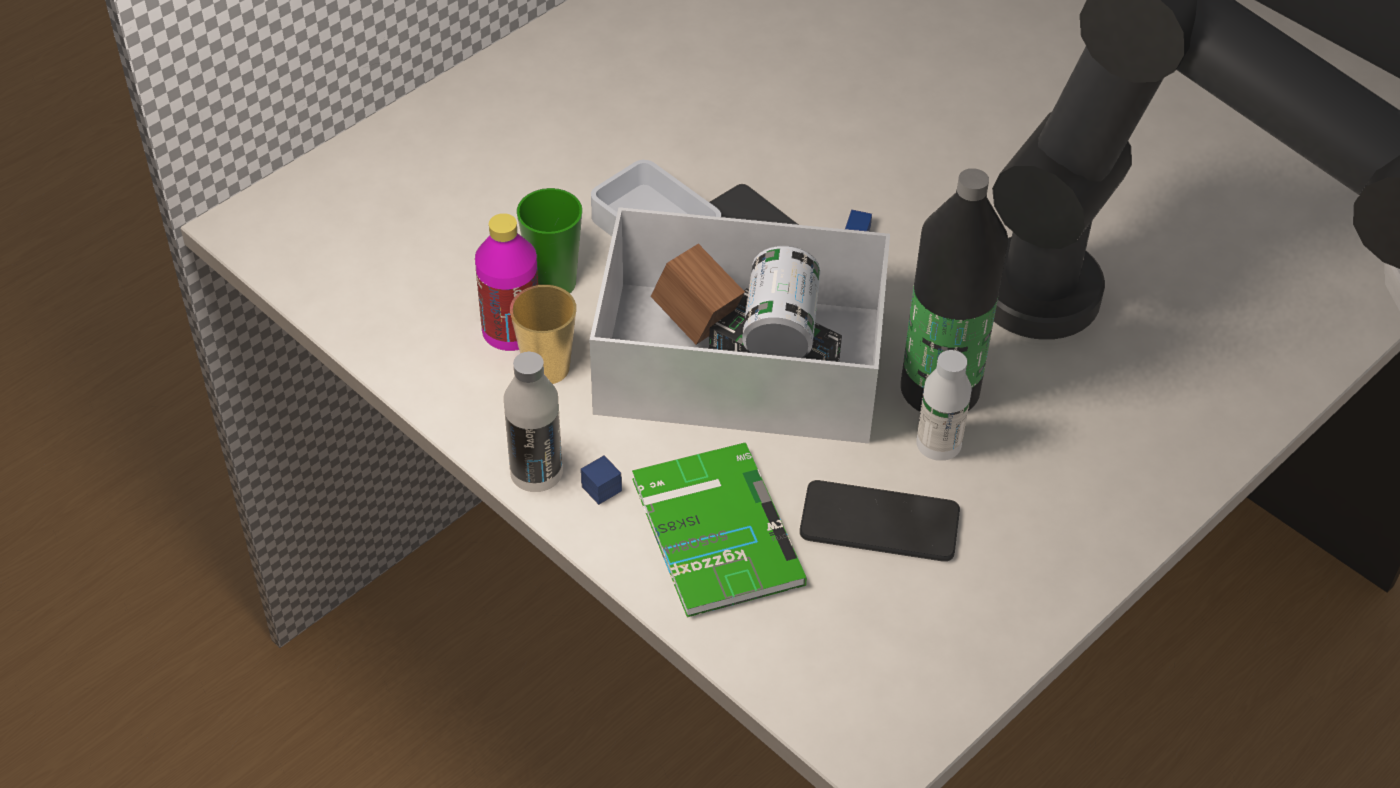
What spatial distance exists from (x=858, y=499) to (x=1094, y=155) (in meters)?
0.431

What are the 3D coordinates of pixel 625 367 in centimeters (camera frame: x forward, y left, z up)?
(209.9, 7.8, 2.8)

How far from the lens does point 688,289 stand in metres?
2.138

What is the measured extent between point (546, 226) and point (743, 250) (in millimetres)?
227

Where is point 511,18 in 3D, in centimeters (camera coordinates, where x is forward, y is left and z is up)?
(257.1, 24.2, 48.3)

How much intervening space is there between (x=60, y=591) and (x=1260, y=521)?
1.877 m

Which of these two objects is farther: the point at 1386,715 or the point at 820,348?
the point at 1386,715

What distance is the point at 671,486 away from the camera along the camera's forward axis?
6.831 ft

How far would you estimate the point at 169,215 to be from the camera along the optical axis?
232.0 centimetres

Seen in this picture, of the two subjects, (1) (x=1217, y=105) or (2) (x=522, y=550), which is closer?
(1) (x=1217, y=105)

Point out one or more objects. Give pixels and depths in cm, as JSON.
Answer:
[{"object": "cup", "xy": [552, 234], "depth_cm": 218.4}, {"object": "can", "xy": [782, 302], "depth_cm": 208.5}]

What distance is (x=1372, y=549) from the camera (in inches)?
120.64

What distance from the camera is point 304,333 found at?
2.238 metres

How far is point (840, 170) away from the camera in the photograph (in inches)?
95.48

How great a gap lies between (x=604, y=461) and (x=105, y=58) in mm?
2209

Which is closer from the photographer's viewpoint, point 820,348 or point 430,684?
point 820,348

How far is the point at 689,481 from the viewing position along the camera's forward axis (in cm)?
208.7

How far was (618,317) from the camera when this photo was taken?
225.5cm
